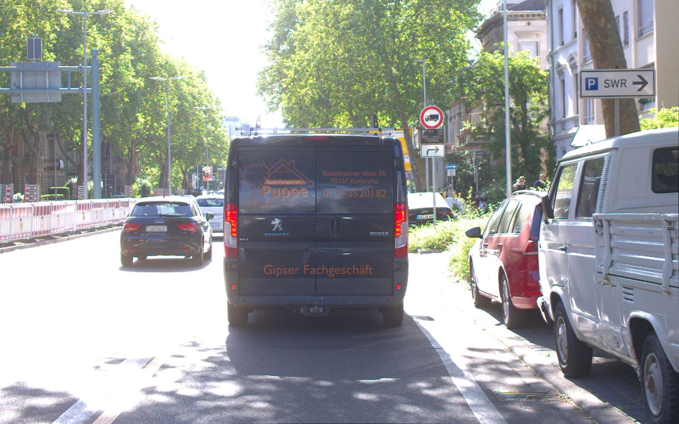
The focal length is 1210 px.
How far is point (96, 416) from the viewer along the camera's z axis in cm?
820

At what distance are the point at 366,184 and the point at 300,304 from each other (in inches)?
56.3

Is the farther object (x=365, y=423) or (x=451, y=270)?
(x=451, y=270)

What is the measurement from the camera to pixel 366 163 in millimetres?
12734

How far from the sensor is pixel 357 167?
1273cm

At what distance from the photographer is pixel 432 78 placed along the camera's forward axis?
66606 mm

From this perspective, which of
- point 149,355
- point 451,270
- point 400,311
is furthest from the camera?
point 451,270

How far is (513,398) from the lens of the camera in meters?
9.15

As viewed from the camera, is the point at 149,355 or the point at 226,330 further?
the point at 226,330

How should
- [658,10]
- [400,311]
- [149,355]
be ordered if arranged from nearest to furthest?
1. [149,355]
2. [400,311]
3. [658,10]

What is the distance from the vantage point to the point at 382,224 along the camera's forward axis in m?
12.7

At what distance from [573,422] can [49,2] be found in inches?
2451

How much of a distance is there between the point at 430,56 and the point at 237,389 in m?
59.1

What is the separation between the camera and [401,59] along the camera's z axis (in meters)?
67.4

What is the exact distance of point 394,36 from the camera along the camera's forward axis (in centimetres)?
6432

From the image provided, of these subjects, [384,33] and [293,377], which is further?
[384,33]

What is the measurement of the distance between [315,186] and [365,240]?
2.55 ft

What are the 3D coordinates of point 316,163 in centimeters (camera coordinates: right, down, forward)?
(-22, -46, 1272)

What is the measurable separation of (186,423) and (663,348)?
3.08 metres

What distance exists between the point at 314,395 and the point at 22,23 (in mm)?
56733

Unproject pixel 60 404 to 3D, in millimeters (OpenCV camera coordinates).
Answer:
(-1989, 1402, 8703)

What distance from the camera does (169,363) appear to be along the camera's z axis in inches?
425

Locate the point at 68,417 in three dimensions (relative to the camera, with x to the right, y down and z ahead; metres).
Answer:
(-1.82, 1.41, 8.22)
